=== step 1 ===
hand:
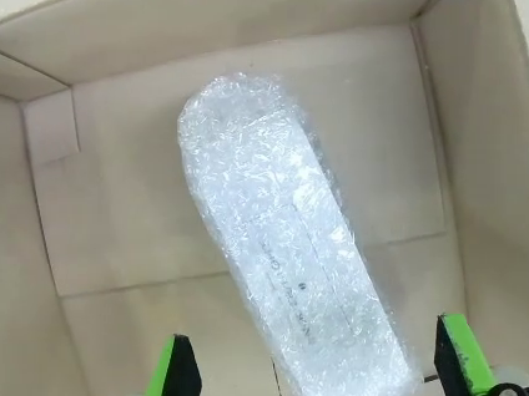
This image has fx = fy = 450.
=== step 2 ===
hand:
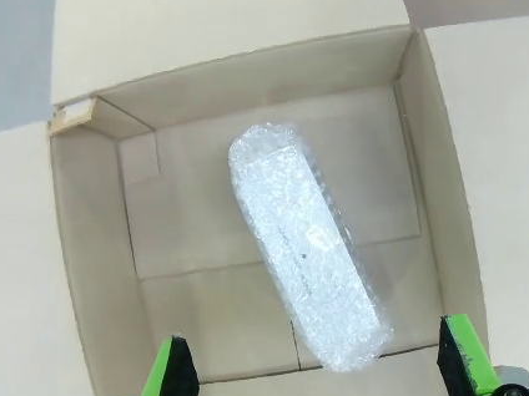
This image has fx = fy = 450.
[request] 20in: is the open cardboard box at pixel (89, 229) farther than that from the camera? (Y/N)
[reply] N.
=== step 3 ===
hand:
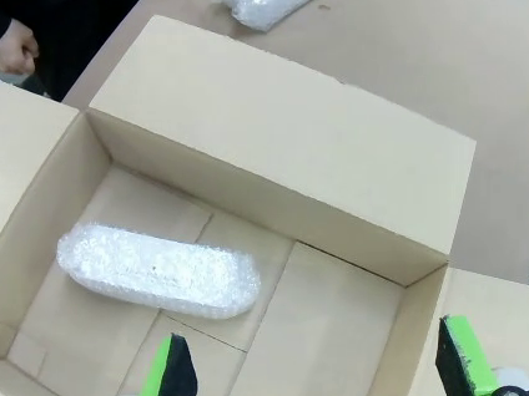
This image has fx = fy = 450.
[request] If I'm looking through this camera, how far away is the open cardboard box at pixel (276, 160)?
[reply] 14.7in.
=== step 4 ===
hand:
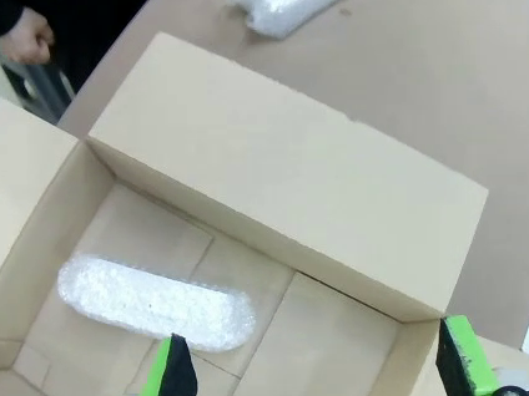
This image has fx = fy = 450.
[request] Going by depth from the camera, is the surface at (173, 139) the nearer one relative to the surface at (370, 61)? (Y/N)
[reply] Y.
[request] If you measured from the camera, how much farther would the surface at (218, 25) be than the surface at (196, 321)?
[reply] 7.2in.
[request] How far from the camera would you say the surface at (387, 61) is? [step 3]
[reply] 22.2in.
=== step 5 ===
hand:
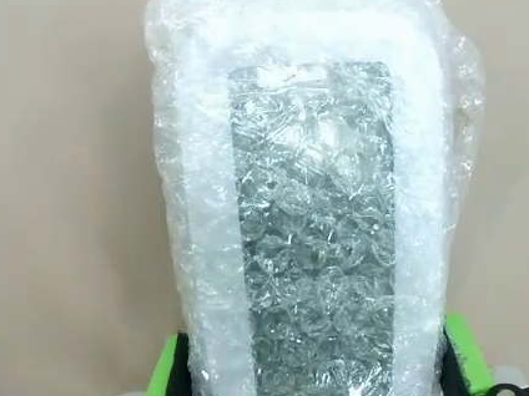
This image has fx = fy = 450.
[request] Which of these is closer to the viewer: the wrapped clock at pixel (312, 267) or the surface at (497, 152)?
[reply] The wrapped clock at pixel (312, 267).
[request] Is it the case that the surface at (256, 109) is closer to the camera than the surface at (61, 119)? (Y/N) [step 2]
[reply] N.
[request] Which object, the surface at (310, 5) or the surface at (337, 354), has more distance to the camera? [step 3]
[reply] The surface at (310, 5).
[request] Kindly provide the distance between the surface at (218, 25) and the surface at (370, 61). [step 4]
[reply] 7.7in.
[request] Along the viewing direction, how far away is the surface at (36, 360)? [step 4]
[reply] 16.2in.
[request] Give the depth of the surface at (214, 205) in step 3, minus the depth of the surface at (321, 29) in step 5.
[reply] 14.1in.
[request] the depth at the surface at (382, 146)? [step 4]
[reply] 15.0in.
